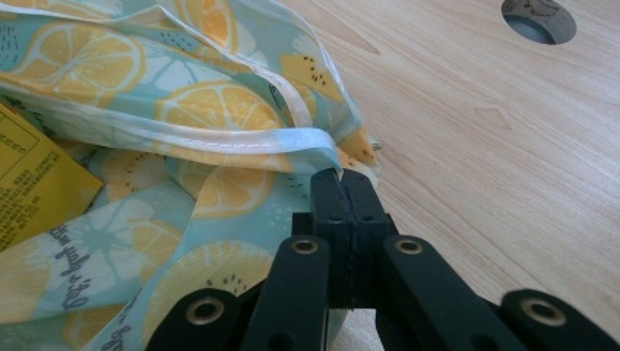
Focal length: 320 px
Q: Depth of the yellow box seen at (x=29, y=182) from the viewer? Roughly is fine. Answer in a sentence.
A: Relative to the camera, the yellow box seen at (x=29, y=182) sits at a depth of 11 cm.
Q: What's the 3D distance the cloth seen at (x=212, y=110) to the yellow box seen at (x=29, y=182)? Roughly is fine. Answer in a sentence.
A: The distance of the cloth seen at (x=212, y=110) from the yellow box seen at (x=29, y=182) is about 7 cm.
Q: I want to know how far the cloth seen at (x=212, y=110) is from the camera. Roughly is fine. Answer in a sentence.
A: The cloth seen at (x=212, y=110) appears at a camera distance of 10 cm.
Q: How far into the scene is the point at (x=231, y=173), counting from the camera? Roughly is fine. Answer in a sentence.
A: Looking through the camera, the point at (x=231, y=173) is about 10 cm away.
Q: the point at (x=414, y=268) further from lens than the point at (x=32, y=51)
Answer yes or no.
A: No.
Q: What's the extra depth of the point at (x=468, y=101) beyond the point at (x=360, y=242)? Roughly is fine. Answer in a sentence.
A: The range offset of the point at (x=468, y=101) beyond the point at (x=360, y=242) is 10 cm.
